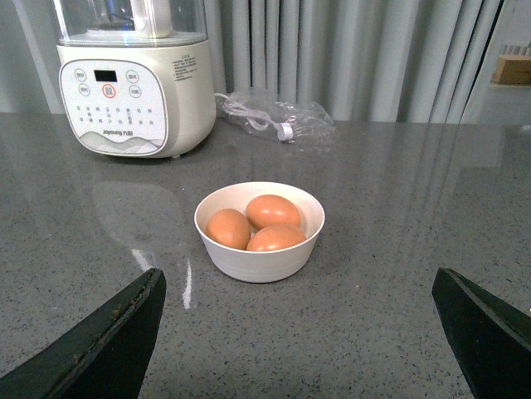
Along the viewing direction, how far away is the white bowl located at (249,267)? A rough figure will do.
Around 27cm.
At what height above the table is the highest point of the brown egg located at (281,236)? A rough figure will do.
Around 4cm.
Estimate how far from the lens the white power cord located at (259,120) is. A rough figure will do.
Around 65cm.
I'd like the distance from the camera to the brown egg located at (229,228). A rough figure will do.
Around 29cm.
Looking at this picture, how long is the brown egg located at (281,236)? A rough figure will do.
Around 5cm.
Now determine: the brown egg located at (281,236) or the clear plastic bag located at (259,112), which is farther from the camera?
The clear plastic bag.
